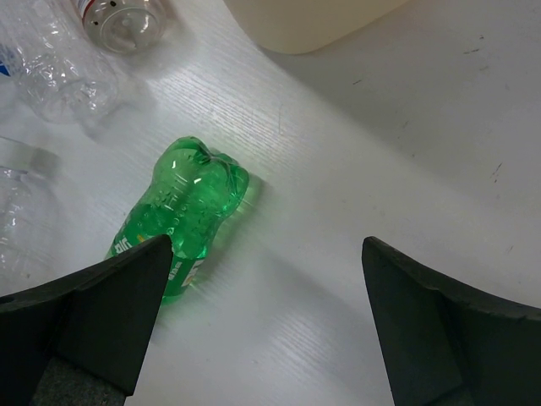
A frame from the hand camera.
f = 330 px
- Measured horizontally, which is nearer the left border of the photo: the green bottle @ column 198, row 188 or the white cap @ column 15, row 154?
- The white cap.
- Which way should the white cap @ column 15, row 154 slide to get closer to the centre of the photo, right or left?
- Right.
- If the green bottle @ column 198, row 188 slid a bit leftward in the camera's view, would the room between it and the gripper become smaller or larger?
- Larger.
